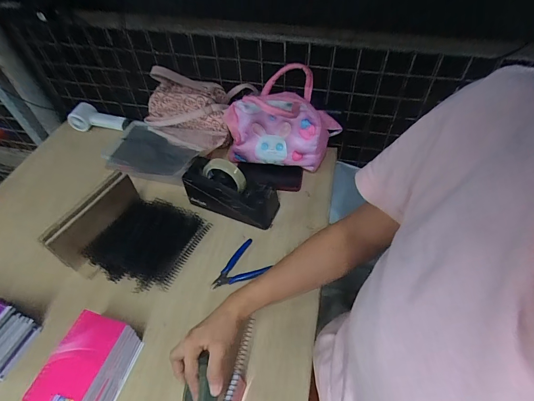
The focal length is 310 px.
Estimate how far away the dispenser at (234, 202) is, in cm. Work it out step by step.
Edges: (183, 173), (275, 215)
Physical span parallel to the image plane ~ 22.1 cm
Span in pixels = sqrt((275 - 183)**2 + (215 - 173)**2) = 101 px
Distance from the camera = focal length * physical span / span in pixels = 310 * 22.1 / 101 = 67.8 cm
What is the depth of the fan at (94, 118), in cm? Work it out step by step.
Edges: (71, 111), (121, 131)
Physical span parallel to the image plane ~ 15.8 cm
Span in pixels = sqrt((121 - 71)**2 + (131 - 111)**2) = 54 px
Distance from the camera = focal length * physical span / span in pixels = 310 * 15.8 / 54 = 90.7 cm
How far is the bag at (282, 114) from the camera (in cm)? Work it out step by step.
Edges: (224, 121), (337, 122)
Physical span parallel to the image plane ~ 25.5 cm
Span in pixels = sqrt((337 - 224)**2 + (122 - 121)**2) = 113 px
Distance from the camera = focal length * physical span / span in pixels = 310 * 25.5 / 113 = 70.0 cm
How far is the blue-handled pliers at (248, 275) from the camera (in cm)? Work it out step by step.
Edges: (211, 286), (272, 265)
Physical span parallel to the image plane ~ 12.7 cm
Span in pixels = sqrt((272 - 211)**2 + (286 - 265)**2) = 65 px
Distance from the camera = focal length * physical span / span in pixels = 310 * 12.7 / 65 = 60.6 cm
